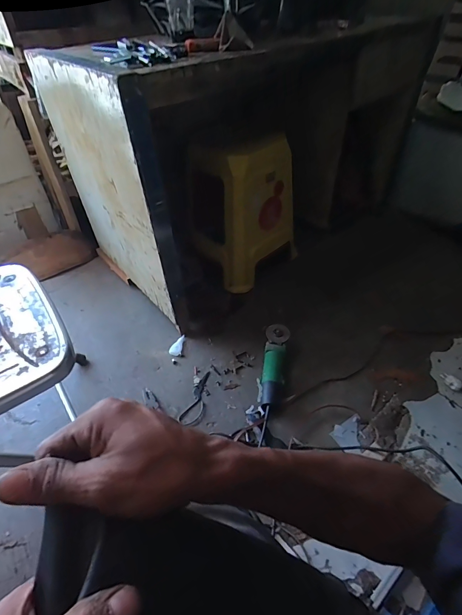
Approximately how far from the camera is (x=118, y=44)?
733mm

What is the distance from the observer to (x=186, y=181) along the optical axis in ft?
3.680

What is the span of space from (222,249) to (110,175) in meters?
0.449

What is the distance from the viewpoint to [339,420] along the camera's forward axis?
92.3cm

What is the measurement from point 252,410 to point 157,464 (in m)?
0.759

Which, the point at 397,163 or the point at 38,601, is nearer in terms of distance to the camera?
the point at 38,601

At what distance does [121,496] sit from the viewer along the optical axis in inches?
7.97

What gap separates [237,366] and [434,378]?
0.591m

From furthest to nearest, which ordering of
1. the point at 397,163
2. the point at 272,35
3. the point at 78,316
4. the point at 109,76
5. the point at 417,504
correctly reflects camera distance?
the point at 397,163 > the point at 78,316 > the point at 272,35 > the point at 109,76 > the point at 417,504

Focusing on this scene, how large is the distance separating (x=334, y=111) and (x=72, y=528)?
120.5 cm

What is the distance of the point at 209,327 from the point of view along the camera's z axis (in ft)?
3.745

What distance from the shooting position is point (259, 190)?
1059 millimetres

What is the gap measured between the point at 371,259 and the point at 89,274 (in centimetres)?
113.3

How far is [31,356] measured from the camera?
565 mm

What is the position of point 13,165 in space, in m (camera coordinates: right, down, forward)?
(-0.809, -0.527, 1.261)

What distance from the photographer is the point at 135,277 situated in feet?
3.908

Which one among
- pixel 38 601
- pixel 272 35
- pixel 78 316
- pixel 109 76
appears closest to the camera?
pixel 38 601

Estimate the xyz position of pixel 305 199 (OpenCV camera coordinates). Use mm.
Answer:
(295, -427, 1342)

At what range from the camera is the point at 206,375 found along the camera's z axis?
1.023 m

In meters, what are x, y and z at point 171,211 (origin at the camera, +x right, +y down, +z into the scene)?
(-0.207, -0.335, 1.185)

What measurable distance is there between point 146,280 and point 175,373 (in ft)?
1.034

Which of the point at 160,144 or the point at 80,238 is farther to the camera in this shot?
the point at 80,238

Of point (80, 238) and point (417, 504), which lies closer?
point (417, 504)
